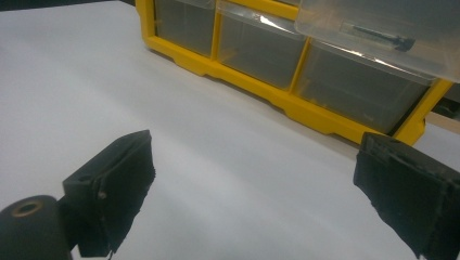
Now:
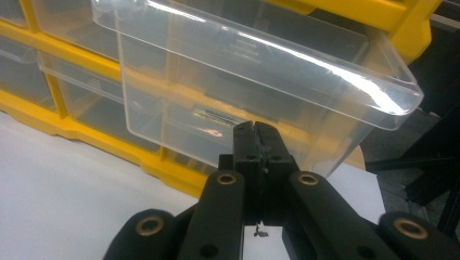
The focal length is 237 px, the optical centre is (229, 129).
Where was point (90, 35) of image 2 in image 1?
out of view
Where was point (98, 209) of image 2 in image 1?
[238, 121]
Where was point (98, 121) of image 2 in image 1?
[241, 61]
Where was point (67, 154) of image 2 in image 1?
[212, 87]
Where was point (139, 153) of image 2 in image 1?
[270, 88]
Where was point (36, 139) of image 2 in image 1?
[190, 76]
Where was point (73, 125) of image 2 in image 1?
[219, 66]
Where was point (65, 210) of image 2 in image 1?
[216, 117]
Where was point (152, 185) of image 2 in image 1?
[277, 116]
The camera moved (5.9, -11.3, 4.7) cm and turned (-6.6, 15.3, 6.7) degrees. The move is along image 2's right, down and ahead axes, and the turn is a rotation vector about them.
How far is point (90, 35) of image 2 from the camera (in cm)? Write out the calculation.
Match in image 1: out of view, so can't triangulate
Depth ~ 18.0 cm
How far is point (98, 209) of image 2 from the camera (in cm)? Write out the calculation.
Match in image 1: (238, 121)
Lens distortion: small
Corrected for the turn = (238, 121) rotated by (6.6, -15.3, -6.7) degrees = (171, 96)
Disparity in y = 96 - 209 = -113 px
Pixels from centre = 96 - 129 = -33 px
Depth = (focal length * move down - pixels from centre * move ahead) / disparity = (237 * (-11.3) - (-33) * 4.7) / (-113) = (-2678.1 - (-155.1)) / (-113) = -2523 / (-113) = 22.3 cm
